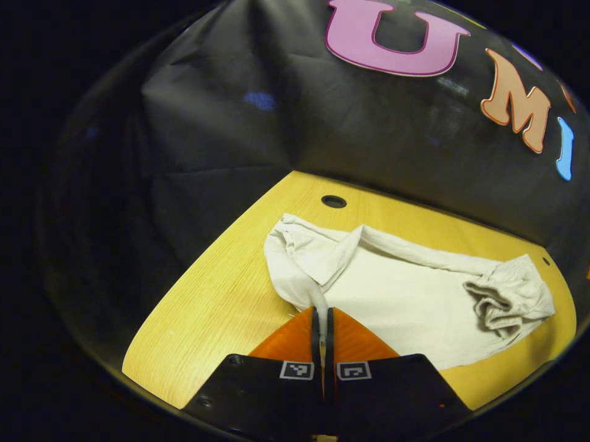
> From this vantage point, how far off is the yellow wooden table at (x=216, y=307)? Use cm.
17.7
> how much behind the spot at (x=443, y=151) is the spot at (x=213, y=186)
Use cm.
16.3
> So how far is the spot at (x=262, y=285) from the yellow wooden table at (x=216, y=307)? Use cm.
6.1
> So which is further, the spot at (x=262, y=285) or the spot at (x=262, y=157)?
spot at (x=262, y=157)
